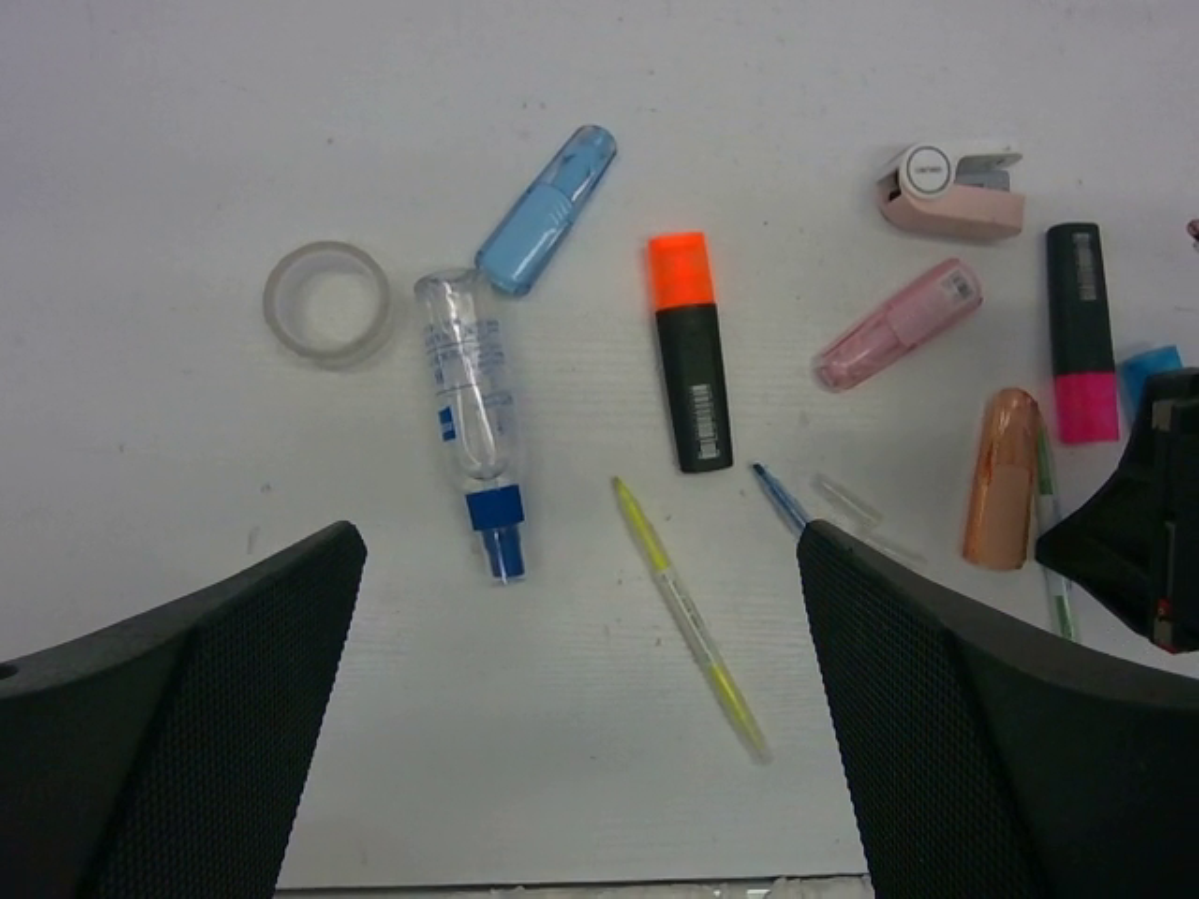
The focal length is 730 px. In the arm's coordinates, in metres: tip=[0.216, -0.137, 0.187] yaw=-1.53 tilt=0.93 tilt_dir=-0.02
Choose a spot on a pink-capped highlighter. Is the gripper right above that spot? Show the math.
Pink-capped highlighter: at (947, 291)
Going straight down, the gripper lands at: (549, 545)
Error right in the picture ≈ 0.178 m
Error up in the picture ≈ 0.117 m
Picture right, in the arm's axes = (cos(yaw), sin(yaw)) = (cos(-1.53), sin(-1.53)) = (0.041, -0.999)
Picture up, in the arm's axes = (-sin(yaw), cos(yaw)) = (0.999, 0.041)
Move = error right × picture right + error up × picture up = 0.178 × (0.041, -0.999) + 0.117 × (0.999, 0.041) = (0.124, -0.173) m
New position = tip + move = (0.216, -0.137) + (0.124, -0.173) = (0.340, -0.310) m
Distance to move = √(0.124² + (-0.173)²) = 0.213 m
Lined up (within 0.02 m)? 0.213 ≥ 0.02, so no
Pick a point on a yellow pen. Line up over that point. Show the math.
Yellow pen: at (680, 604)
Going straight down, the gripper lands at: (549, 545)
Error right in the picture ≈ 0.058 m
Error up in the picture ≈ -0.025 m
Picture right, in the arm's axes = (cos(yaw), sin(yaw)) = (cos(-1.53), sin(-1.53)) = (0.041, -0.999)
Picture up, in the arm's axes = (-sin(yaw), cos(yaw)) = (0.999, 0.041)
Move = error right × picture right + error up × picture up = 0.058 × (0.041, -0.999) + (-0.025) × (0.999, 0.041) = (-0.023, -0.059) m
New position = tip + move = (0.216, -0.137) + (-0.023, -0.059) = (0.193, -0.196) m
Distance to move = √((-0.023)² + (-0.059)²) = 0.063 m
Lined up before the move (within 0.02 m)? 0.063 ≥ 0.02, so no
